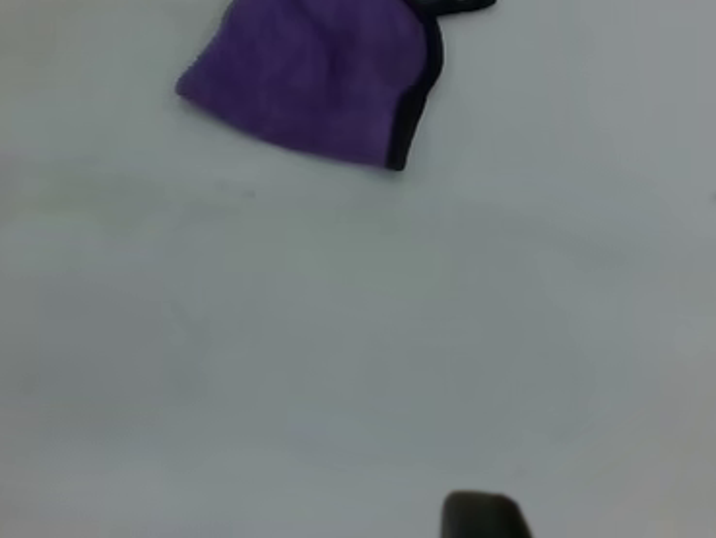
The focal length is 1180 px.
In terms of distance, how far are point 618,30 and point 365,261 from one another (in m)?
0.20

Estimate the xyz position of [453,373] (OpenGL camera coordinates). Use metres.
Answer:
(0.041, -0.046, -0.520)

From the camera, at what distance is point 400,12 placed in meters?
0.61

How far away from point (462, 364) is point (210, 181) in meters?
0.15

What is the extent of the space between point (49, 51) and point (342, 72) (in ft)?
0.49

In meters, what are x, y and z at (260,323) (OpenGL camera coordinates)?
(-0.043, -0.024, -0.526)

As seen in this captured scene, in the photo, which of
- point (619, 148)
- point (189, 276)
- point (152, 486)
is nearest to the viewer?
point (152, 486)

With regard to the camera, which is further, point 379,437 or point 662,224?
point 662,224

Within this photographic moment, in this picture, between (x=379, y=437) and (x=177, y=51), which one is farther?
(x=177, y=51)

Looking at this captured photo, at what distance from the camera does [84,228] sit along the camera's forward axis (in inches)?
21.43

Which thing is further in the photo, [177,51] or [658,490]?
[177,51]

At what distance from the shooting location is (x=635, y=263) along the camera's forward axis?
1.822ft

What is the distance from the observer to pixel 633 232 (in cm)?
56.4

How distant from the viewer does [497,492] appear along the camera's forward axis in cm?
49.4

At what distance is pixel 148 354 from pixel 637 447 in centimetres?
21.2

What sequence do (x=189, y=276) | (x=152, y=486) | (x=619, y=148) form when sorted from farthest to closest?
(x=619, y=148) → (x=189, y=276) → (x=152, y=486)

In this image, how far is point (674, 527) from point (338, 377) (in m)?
0.15

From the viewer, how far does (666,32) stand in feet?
2.06

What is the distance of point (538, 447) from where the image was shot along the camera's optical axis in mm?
505

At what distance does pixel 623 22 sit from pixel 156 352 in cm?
30.4

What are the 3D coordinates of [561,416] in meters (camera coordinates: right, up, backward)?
(0.087, -0.063, -0.513)

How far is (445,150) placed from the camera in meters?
0.58

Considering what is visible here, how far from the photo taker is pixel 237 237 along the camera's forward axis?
0.55 metres
